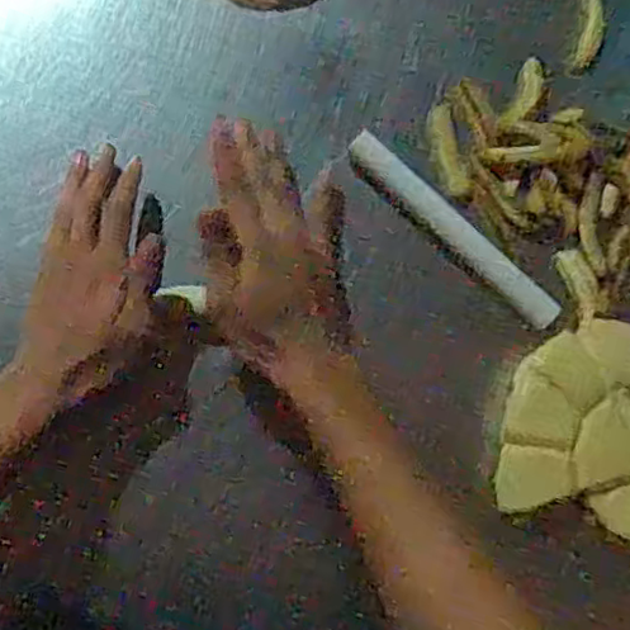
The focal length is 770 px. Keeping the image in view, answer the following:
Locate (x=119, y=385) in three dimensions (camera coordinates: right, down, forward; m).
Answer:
(-0.119, 0.042, 0.455)

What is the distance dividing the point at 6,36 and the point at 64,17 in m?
0.046

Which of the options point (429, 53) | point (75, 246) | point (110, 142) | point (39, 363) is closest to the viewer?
point (39, 363)

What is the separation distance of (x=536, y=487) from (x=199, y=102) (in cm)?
35.5

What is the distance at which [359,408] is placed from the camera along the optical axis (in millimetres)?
499

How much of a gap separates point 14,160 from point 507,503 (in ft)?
1.355

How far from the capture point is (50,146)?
0.535 m

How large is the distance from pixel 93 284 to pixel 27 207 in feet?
0.333

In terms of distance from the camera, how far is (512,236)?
58.0cm

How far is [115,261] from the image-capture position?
1.599 ft

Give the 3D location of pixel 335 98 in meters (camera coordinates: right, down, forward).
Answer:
(0.012, -0.163, 0.580)

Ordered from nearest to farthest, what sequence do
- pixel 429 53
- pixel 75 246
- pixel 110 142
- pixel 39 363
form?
pixel 39 363 < pixel 75 246 < pixel 110 142 < pixel 429 53

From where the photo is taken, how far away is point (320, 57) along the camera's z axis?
584mm

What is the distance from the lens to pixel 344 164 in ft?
1.872

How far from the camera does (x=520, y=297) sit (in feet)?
1.862

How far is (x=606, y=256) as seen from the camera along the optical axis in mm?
590

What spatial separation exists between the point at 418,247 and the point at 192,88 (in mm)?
204

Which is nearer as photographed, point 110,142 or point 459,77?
point 110,142

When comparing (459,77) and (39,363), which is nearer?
(39,363)

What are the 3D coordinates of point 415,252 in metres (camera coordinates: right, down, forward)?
(0.066, -0.045, 0.564)

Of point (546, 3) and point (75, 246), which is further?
point (546, 3)

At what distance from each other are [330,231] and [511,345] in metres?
0.146

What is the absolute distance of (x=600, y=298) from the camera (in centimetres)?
58.1
